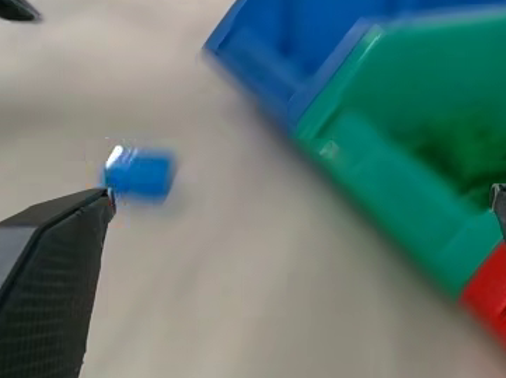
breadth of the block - 0.033 m
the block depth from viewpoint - 0.264 m
